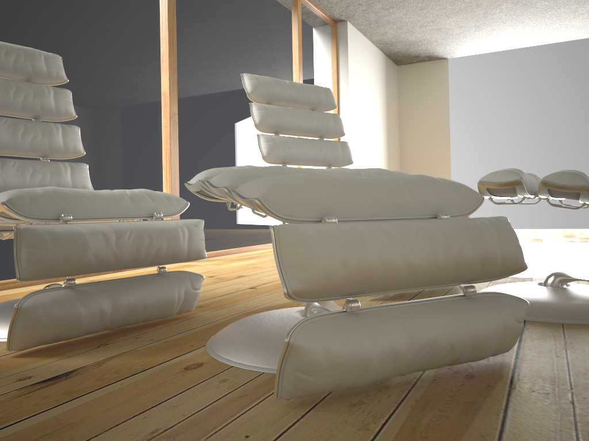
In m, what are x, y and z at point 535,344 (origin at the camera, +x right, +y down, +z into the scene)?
(0.56, 0.32, 1.18)

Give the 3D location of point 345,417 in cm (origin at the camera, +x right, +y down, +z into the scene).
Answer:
(8, 33, 79)

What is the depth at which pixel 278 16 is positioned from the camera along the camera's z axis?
15.1 feet

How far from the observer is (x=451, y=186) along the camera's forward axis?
112cm

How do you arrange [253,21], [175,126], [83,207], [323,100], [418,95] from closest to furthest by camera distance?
[83,207] < [323,100] < [175,126] < [253,21] < [418,95]

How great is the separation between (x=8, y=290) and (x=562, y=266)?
2.67m

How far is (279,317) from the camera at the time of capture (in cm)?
124

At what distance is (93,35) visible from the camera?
8.92 ft

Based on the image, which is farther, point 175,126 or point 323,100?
point 175,126

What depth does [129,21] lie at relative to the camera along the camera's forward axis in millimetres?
2955

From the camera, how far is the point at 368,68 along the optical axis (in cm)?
641

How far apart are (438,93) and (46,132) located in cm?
643

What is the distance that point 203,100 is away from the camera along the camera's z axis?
3.57 metres

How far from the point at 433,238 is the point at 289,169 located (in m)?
0.36

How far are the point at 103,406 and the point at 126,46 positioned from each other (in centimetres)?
250

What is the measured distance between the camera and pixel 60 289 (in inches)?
49.0

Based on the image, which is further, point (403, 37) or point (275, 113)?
point (403, 37)

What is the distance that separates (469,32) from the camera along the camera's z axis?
245 inches

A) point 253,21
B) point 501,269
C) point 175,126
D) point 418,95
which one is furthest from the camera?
point 418,95

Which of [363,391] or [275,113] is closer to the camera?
[363,391]

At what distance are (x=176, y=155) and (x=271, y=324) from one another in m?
2.27

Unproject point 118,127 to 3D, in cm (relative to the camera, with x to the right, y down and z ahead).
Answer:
(-99, -43, 286)

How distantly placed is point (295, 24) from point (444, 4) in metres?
1.66
